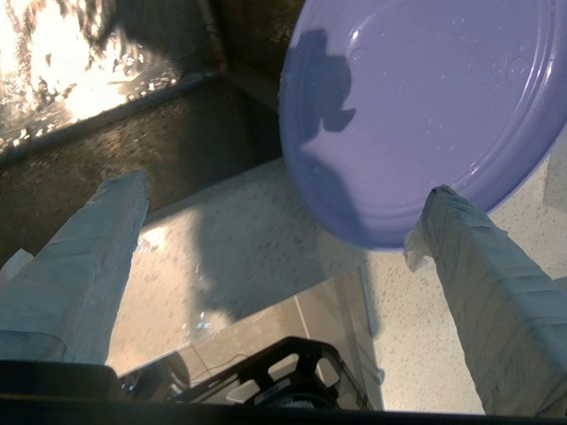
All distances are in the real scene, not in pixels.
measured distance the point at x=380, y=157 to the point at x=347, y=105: 4 cm
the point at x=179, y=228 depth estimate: 22 cm
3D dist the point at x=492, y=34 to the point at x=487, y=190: 9 cm
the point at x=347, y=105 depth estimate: 22 cm
